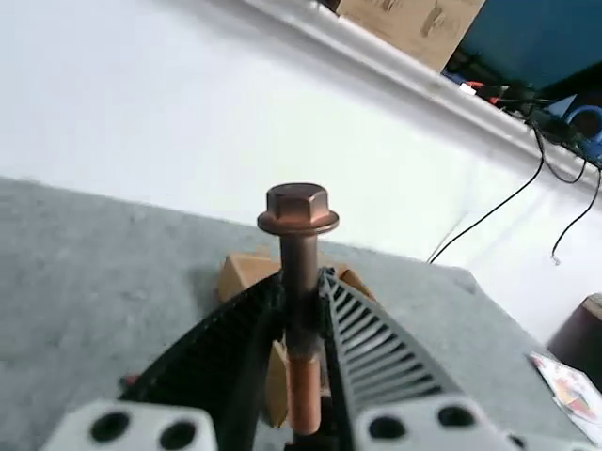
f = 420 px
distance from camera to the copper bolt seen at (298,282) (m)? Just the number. 0.112
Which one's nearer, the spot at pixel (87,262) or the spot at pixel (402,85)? spot at pixel (87,262)
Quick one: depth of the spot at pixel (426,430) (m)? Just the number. 0.071
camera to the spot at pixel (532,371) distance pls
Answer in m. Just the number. 0.572
